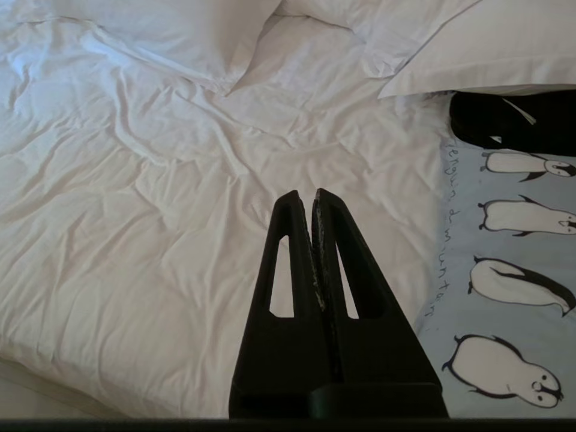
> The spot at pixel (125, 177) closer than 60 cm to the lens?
Nope.
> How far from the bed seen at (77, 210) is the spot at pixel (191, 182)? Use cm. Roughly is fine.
23 cm.
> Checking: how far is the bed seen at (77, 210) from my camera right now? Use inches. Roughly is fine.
30 in.
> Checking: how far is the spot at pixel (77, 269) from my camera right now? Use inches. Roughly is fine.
27 in.
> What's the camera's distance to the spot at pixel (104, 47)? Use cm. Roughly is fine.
105 cm.
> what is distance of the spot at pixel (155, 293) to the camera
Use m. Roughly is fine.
0.65 m.
